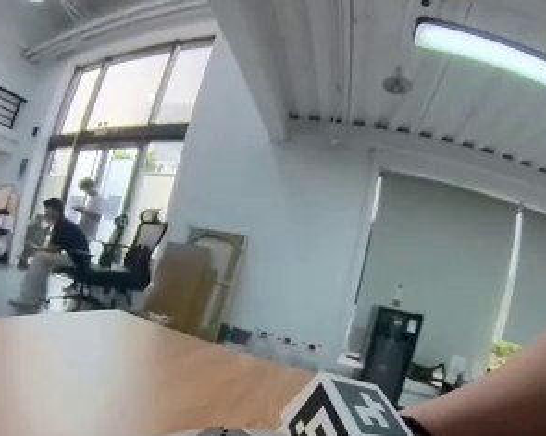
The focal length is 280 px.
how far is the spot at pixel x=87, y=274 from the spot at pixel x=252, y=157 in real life 2.23 m
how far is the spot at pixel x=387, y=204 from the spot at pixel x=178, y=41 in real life 4.21 m
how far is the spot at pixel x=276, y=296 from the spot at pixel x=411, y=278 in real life 1.46 m
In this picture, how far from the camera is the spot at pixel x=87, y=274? 2.17 m
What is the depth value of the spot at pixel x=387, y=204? 3.12 m
